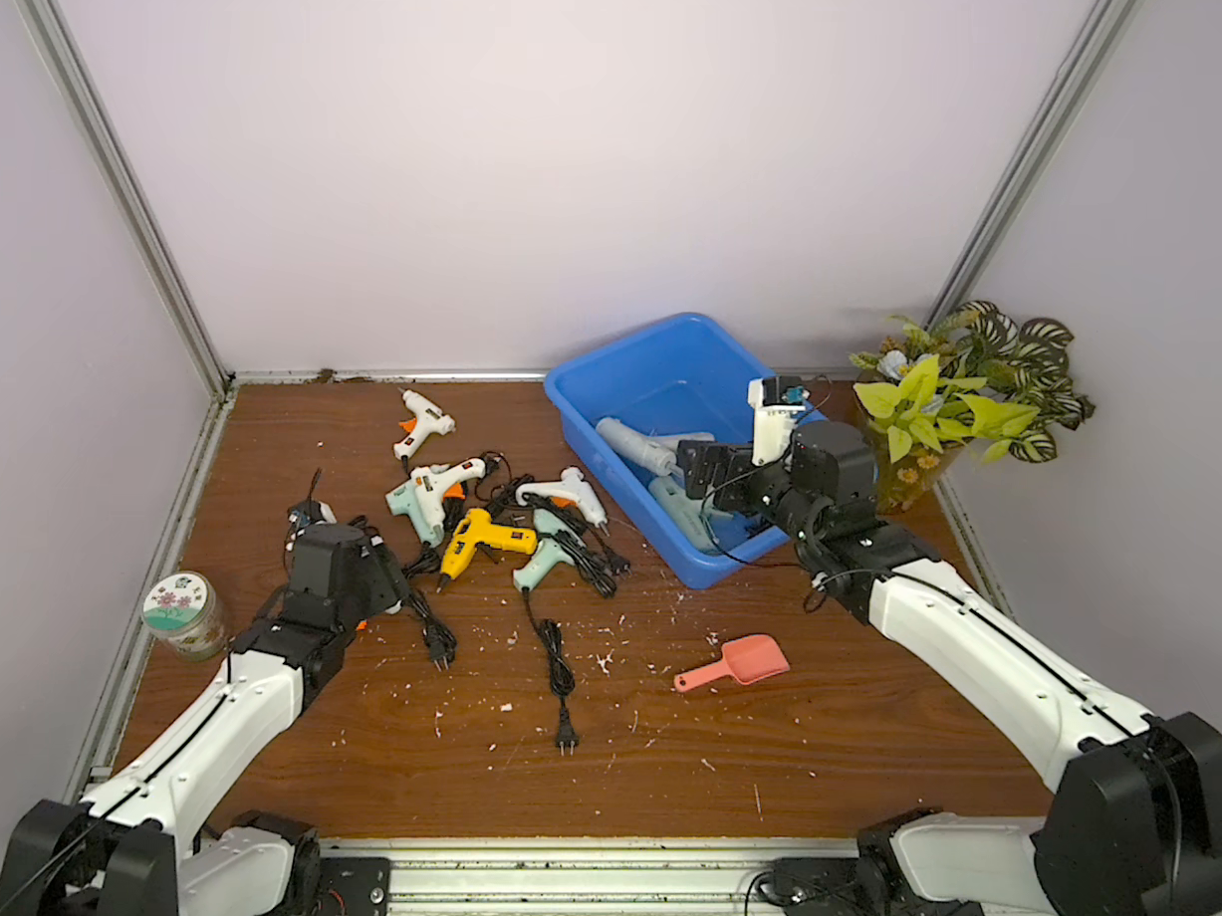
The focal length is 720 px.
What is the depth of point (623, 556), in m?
1.019
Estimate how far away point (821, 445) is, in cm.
62.9
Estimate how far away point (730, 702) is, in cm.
88.6
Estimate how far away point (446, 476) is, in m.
1.058
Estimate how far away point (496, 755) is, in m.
0.850
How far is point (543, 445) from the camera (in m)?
1.145
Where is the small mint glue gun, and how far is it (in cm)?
(551, 552), 99.7 cm
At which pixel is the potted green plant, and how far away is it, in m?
(919, 392), 0.872 m
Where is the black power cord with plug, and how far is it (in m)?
(562, 678), 0.897 m
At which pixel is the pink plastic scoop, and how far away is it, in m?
(758, 656), 0.912 m
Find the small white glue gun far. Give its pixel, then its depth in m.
(428, 418), 1.172 m
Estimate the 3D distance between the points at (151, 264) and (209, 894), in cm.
85.4
